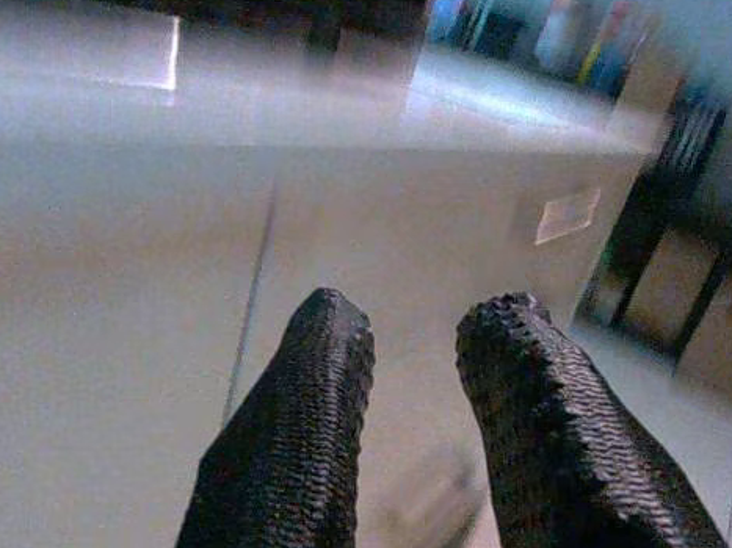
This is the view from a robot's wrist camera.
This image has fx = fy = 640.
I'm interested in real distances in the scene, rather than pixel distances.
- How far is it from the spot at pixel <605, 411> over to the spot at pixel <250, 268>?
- In the real scene, the spot at pixel <605, 411> and the spot at pixel <250, 268> are separated by 0.239 metres, point to point.
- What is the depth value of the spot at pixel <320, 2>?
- In camera coordinates, the spot at pixel <320, 2> has a depth of 0.872 metres.
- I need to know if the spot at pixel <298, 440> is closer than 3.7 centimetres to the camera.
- No.
